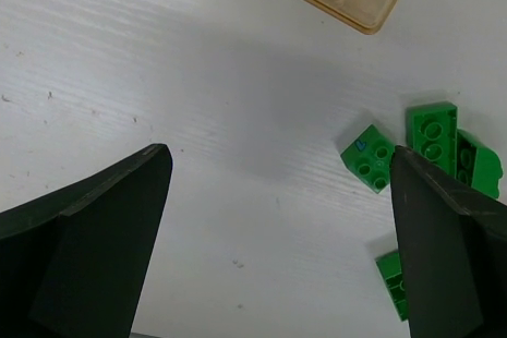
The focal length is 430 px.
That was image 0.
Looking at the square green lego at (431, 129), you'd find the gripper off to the left in this shot.
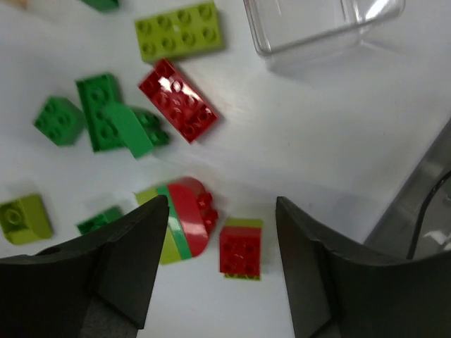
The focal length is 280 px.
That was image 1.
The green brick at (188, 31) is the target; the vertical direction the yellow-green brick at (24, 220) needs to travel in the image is up.
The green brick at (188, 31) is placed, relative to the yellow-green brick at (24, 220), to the right in this shot.
